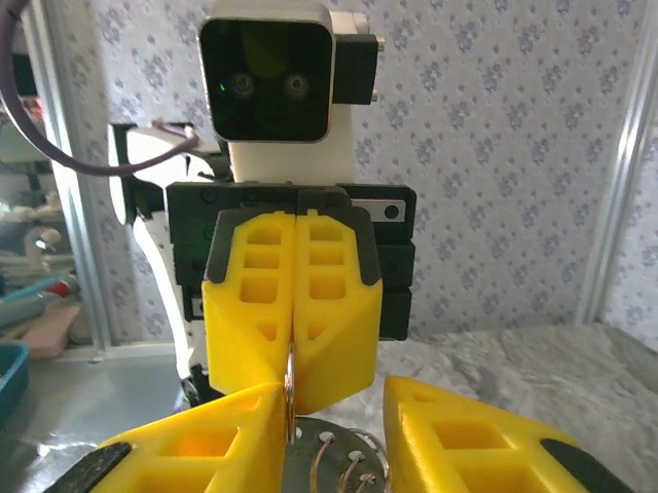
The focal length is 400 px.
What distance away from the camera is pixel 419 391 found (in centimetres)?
8.3

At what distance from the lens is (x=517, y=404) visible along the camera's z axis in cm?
60.9

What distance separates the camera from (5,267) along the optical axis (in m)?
1.079

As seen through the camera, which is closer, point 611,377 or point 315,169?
point 315,169

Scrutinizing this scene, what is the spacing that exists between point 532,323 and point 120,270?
86.7 cm

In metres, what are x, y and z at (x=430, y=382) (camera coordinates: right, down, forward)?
(0.165, 0.224, 0.660)

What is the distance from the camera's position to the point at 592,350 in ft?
2.446

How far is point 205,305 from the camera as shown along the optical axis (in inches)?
4.27

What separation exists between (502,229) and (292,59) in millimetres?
774

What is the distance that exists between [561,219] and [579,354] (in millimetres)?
274

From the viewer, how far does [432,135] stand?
2.412 feet

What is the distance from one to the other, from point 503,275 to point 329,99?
80.6 centimetres

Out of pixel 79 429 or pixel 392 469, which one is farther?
pixel 79 429

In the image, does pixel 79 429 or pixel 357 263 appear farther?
pixel 79 429

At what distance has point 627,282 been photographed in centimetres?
81.9

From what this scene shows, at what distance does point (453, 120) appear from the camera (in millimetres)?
733

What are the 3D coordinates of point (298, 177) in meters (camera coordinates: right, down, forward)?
(-0.013, -0.029, 0.169)
